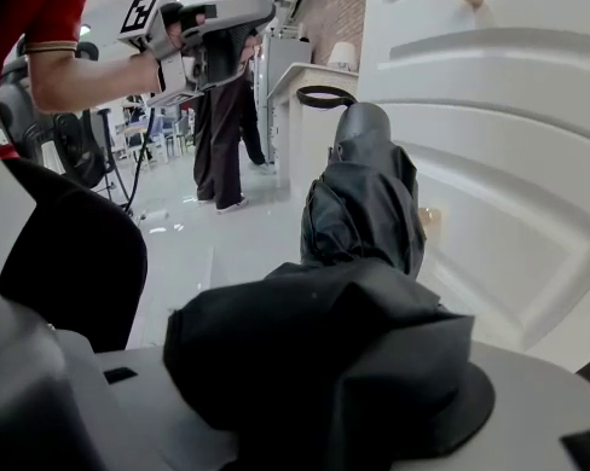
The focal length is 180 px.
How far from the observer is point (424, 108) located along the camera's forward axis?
0.451ft

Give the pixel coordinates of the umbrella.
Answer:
[362,199]

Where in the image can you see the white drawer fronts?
(525,146)

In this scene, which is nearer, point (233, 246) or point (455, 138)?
point (455, 138)

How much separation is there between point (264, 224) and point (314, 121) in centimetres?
56.0

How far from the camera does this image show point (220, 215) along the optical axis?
1.076m

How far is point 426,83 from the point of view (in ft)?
0.409

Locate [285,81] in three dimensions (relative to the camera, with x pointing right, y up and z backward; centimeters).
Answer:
(-8.6, 84.3, -84.6)

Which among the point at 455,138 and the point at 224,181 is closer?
the point at 455,138

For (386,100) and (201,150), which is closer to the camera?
(386,100)

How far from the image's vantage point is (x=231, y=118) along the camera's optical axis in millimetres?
843

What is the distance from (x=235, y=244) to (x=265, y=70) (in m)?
2.034

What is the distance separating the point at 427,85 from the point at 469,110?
5.9cm

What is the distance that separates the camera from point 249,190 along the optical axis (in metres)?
1.402

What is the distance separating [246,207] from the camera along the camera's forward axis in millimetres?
1159

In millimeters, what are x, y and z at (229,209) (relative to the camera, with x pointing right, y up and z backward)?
(-391, 151, -1080)

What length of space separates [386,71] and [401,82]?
0.126ft

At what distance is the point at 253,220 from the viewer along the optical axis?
3.325ft

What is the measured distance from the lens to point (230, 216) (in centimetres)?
106.0
